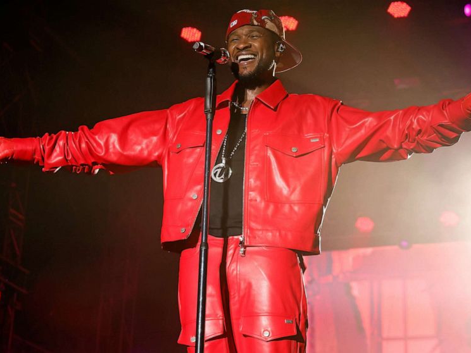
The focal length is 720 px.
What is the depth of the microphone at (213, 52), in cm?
311.3
